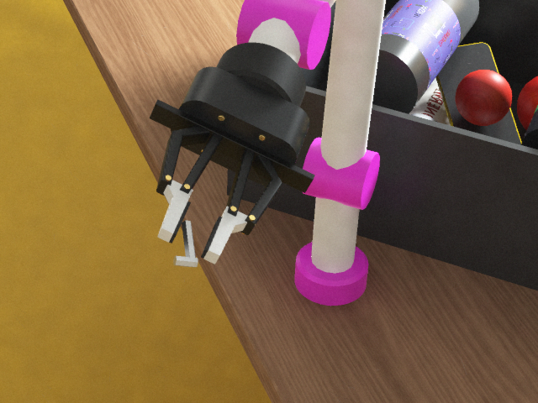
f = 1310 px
What distance is the hex key @ <189, 248> from the camera at? 0.92m
Checking: how far is the hex key @ <189, 248> from pixel <229, 160>? 0.12m
How far is pixel <399, 291> from me, looking through this camera? 1.40m
Can you tell me whether pixel <229, 160> or pixel <386, 164> is closer to the camera? pixel <229, 160>
So is pixel <127, 328> further from the camera than 4m, would you say? Write 1 for yes and 0 for no. 0
At what distance from the camera does pixel <335, 400> appear? 1.27m
